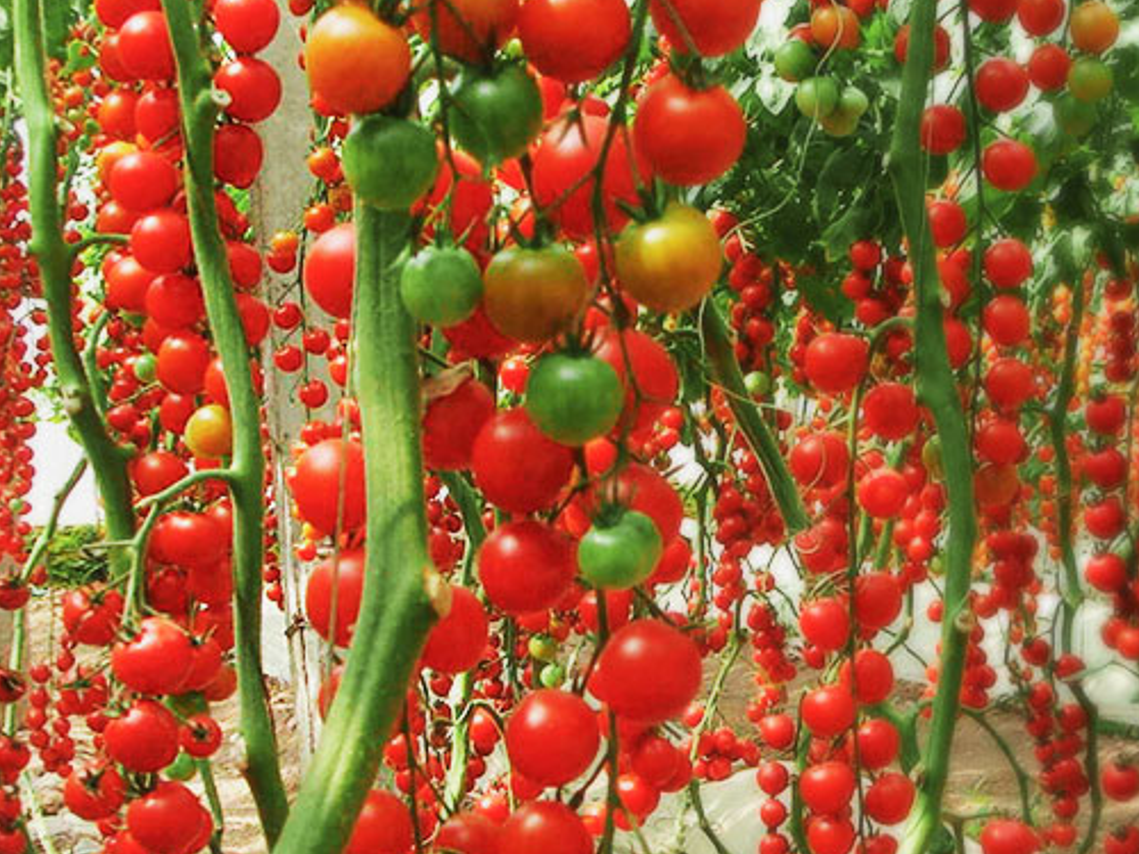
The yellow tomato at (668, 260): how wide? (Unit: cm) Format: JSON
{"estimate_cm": 2.6}
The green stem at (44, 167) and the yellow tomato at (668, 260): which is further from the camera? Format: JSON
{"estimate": "green stem"}
